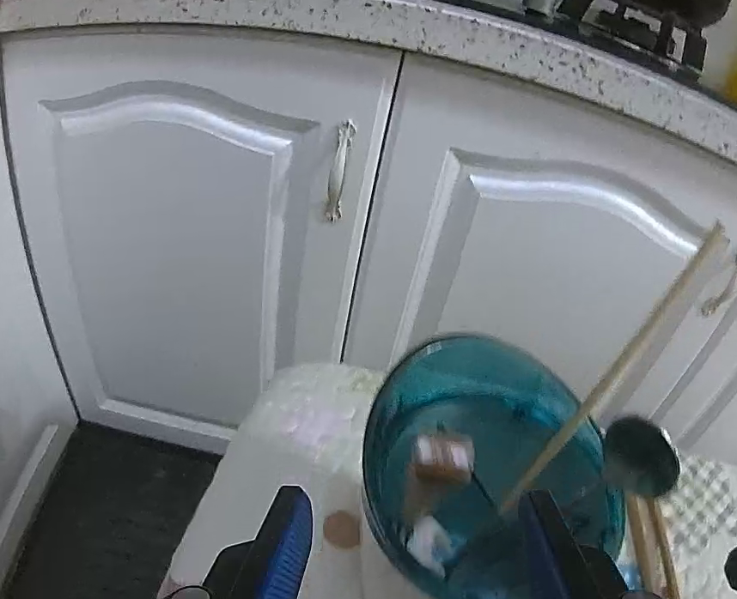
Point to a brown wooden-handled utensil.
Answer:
[440, 461]

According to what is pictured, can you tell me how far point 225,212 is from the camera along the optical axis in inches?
21.58

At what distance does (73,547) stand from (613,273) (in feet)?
2.779

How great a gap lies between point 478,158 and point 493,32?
128 mm

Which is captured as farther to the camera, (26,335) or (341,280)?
(26,335)

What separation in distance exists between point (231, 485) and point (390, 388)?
0.162m

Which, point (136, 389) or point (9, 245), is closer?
point (9, 245)

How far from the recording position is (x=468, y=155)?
1.577 ft

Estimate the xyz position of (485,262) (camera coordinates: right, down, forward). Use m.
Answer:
(0.122, -0.041, 0.548)

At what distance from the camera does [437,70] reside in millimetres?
435

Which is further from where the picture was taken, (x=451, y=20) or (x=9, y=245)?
(x=9, y=245)

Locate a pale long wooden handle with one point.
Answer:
(625, 356)

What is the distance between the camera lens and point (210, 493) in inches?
12.19

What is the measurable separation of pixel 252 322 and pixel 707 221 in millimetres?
534

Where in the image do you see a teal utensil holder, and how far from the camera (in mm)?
[489,493], 223 mm

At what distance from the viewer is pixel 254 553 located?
9.1 cm

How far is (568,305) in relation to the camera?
0.565 metres

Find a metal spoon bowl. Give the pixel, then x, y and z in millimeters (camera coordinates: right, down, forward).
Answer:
(640,456), at (109, 61, 186)

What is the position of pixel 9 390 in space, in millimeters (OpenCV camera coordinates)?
(-501, 103, 605)

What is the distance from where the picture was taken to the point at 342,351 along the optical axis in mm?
656

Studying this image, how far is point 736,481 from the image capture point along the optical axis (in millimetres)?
364
